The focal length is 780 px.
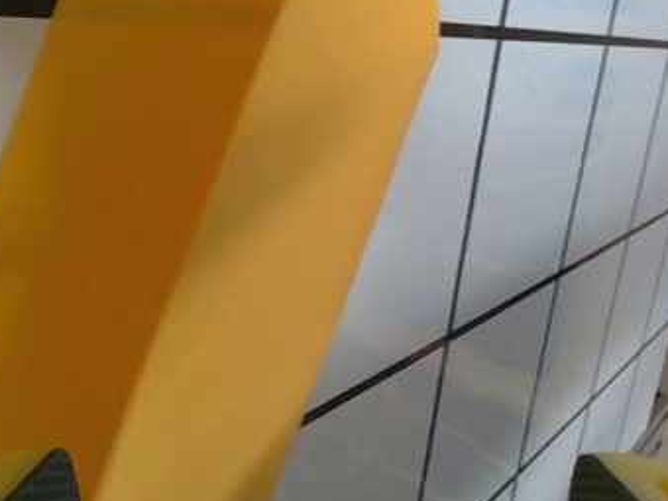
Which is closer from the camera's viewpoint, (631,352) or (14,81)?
(14,81)

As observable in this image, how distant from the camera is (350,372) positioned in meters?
0.216

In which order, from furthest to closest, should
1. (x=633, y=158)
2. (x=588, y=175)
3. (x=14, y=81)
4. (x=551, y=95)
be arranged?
(x=633, y=158)
(x=588, y=175)
(x=551, y=95)
(x=14, y=81)

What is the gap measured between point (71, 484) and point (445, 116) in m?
0.152

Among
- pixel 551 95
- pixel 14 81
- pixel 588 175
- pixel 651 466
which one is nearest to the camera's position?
pixel 651 466

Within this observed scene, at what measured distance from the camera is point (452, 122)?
8.76 inches

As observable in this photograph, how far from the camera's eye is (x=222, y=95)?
0.145 meters

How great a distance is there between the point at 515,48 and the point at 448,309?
0.086m

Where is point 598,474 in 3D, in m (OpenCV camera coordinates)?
(0.029, 0.025, 0.089)

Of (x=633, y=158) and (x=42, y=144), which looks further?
(x=633, y=158)

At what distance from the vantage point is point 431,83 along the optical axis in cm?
20.6

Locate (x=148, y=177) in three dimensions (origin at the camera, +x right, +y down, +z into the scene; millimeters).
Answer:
(-33, -13, 136)

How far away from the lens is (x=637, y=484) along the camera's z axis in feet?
0.269

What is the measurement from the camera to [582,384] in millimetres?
425

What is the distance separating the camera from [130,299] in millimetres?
142

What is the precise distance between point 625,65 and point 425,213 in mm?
165

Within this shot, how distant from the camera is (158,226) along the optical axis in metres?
0.142

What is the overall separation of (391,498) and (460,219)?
0.313 ft

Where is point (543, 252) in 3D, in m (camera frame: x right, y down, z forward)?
(0.084, 0.001, 0.317)

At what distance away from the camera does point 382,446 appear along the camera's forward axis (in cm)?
24.6

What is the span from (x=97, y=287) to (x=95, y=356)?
13 millimetres

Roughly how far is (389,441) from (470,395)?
5.8 cm

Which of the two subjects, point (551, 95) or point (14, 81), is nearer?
point (14, 81)
